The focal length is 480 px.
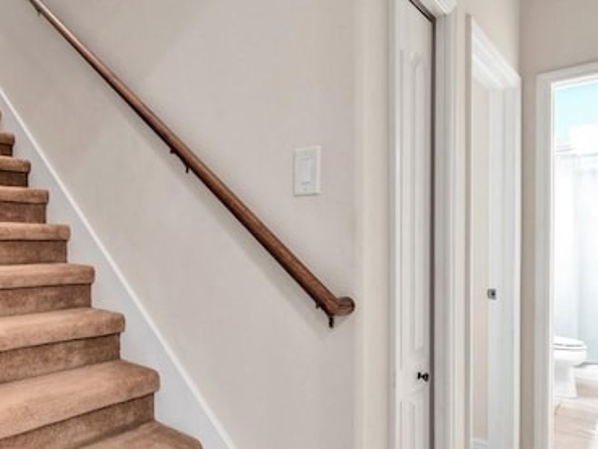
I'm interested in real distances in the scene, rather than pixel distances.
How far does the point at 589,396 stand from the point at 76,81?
4.35 m

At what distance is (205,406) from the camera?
5.23 feet

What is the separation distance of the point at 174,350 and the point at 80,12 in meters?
1.66

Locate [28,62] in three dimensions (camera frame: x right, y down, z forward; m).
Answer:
(-1.50, -0.90, 2.52)

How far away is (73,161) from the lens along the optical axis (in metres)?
2.18

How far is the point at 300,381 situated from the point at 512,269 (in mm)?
1728

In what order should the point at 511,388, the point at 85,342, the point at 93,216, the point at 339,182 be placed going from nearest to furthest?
the point at 339,182 → the point at 85,342 → the point at 93,216 → the point at 511,388

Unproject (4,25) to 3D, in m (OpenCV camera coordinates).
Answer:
(-1.77, -1.19, 2.71)

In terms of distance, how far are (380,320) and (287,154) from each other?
55 cm

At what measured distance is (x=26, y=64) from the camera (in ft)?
8.30

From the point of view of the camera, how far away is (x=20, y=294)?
69.5 inches

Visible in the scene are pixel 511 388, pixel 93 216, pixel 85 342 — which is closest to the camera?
pixel 85 342

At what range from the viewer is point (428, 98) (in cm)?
182

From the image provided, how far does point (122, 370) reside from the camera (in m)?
1.72

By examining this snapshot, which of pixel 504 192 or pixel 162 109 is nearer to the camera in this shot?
pixel 162 109

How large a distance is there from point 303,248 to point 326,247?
0.25 feet

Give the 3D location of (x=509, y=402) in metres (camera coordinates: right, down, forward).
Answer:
(1.12, 0.97, 2.69)

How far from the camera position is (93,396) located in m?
1.50

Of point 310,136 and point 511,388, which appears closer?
point 310,136

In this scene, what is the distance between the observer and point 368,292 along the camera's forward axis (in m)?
1.33

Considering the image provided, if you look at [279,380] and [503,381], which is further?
[503,381]

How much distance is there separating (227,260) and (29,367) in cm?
80

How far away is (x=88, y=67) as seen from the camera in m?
2.15
